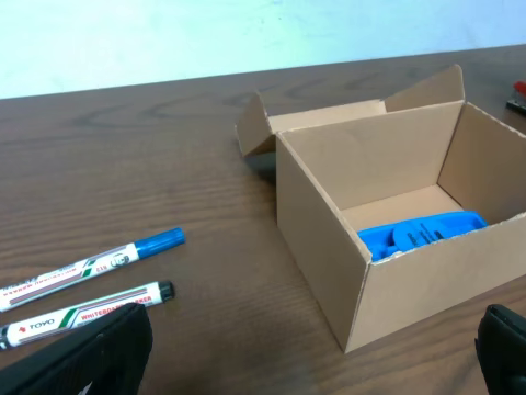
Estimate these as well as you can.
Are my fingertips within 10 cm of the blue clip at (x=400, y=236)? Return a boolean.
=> False
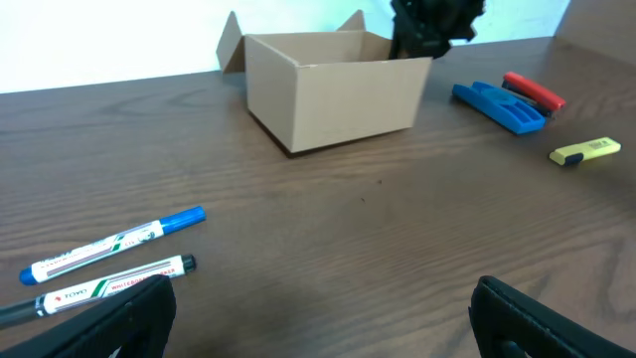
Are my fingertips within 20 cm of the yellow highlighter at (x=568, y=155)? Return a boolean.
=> False
